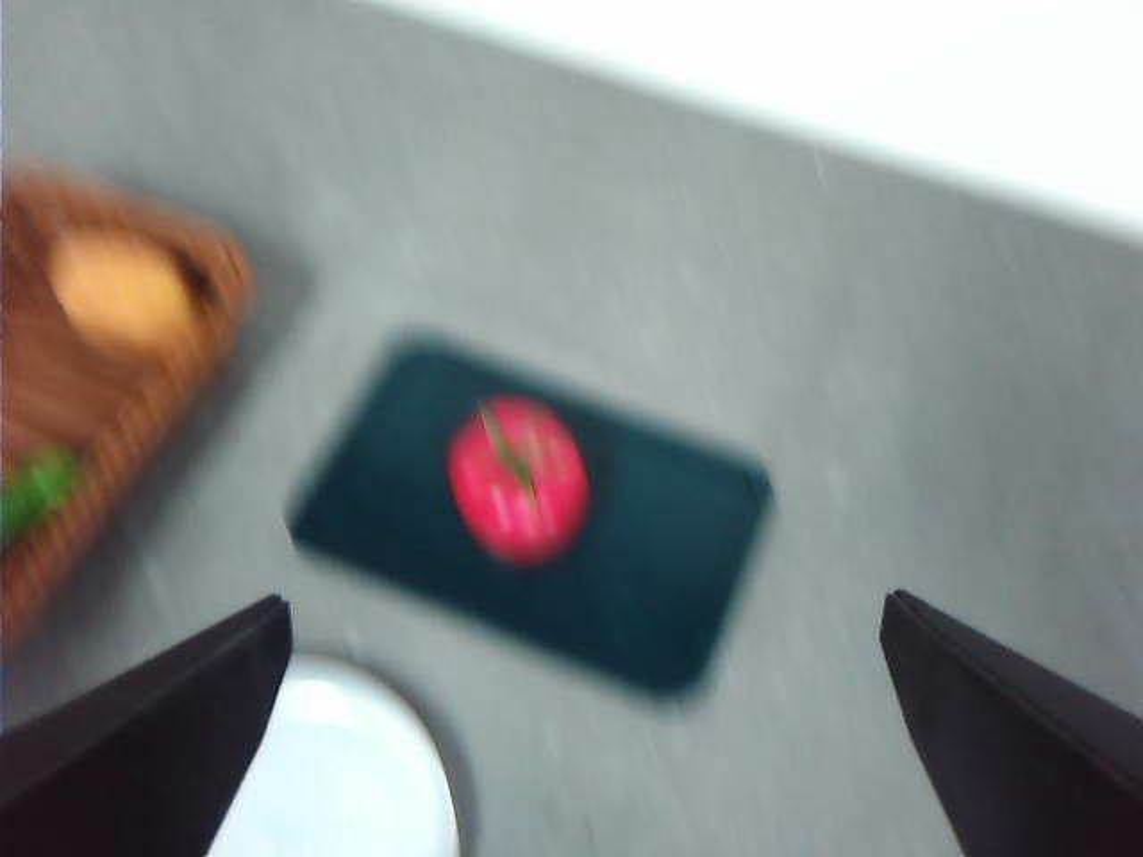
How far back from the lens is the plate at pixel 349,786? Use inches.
Looks like 17.0 in.
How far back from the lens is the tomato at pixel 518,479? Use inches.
Looks like 17.0 in.
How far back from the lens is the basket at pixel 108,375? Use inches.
Looks like 20.0 in.
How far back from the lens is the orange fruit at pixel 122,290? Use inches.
Looks like 18.2 in.
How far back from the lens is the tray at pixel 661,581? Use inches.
Looks like 18.9 in.
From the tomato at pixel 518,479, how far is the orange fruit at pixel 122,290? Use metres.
It comes to 0.253 m.
